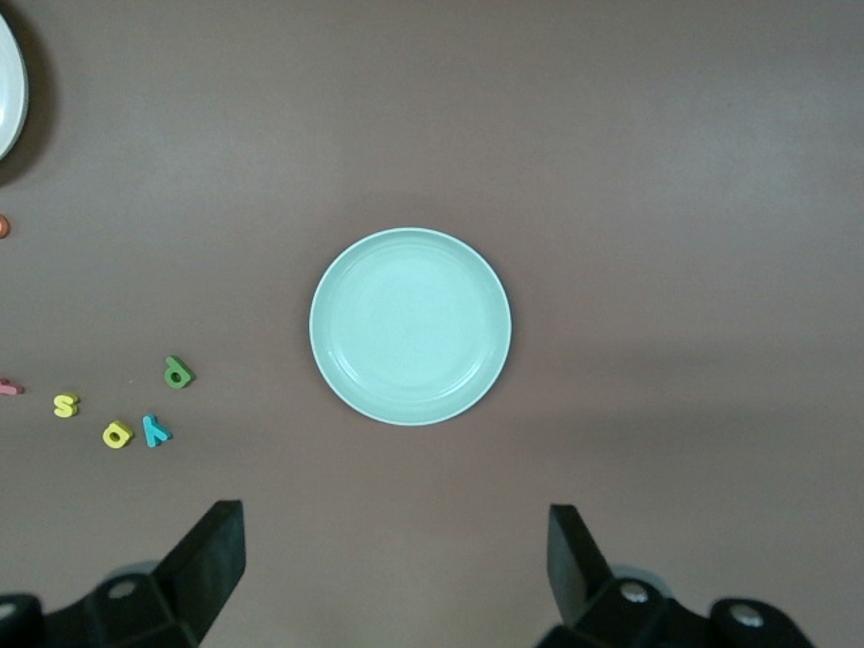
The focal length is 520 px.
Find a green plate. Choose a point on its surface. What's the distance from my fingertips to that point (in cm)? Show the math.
Where the fingertips would meet: pixel (400, 516), depth ≈ 16.4 cm
Green plate: pixel (408, 327), depth ≈ 53.1 cm
Forward = object depth − fingertip depth = 53.1 − 16.4 = 36.7 cm
Right of the fingertips ≈ -1.7 cm
Down from the fingertips ≈ -5.8 cm
Total distance = √(forward² + right² + down²) = √(36.7² + (-1.7)² + (-5.8)²) = 37.2 cm
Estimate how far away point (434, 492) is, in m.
0.569
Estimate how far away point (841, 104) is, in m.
0.499
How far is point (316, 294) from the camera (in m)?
0.506
